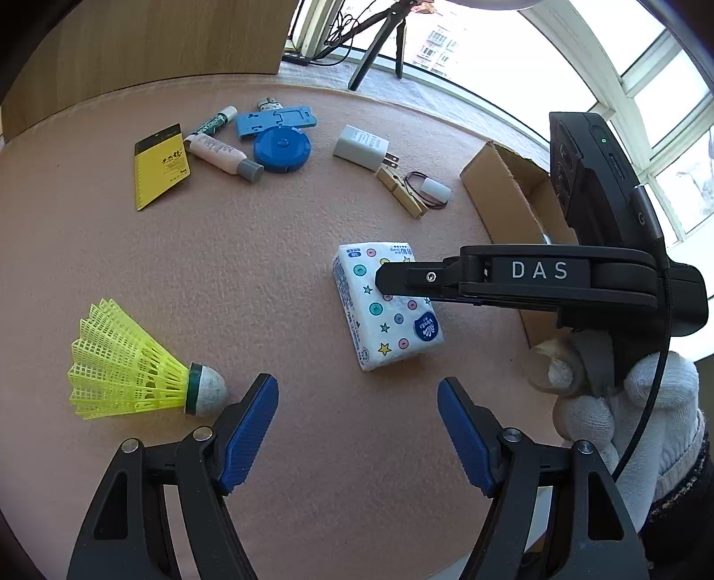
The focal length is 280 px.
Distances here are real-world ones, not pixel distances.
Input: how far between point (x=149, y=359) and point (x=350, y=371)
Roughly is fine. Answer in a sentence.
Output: The Euclidean distance from point (x=149, y=359) to point (x=350, y=371) measures 116 millimeters.
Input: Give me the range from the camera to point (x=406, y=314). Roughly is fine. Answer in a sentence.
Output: The depth of point (x=406, y=314) is 167 millimeters.
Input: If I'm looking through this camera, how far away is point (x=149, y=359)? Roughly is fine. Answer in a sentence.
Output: Seen from the camera, point (x=149, y=359) lies at a depth of 96 millimeters.
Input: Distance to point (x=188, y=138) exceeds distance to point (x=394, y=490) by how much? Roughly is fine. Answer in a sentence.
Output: Along the optical axis, point (x=188, y=138) lies beyond point (x=394, y=490) by 25 millimeters.
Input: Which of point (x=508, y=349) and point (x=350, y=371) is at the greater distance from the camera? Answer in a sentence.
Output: As for point (x=508, y=349) and point (x=350, y=371), the farther away is point (x=508, y=349).
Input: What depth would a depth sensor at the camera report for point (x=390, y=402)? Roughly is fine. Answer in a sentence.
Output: Point (x=390, y=402) appears at a camera distance of 168 millimeters.
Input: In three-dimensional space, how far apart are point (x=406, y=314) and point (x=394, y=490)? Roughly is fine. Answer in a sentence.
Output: The direct distance between point (x=406, y=314) and point (x=394, y=490) works out to 114 millimeters.
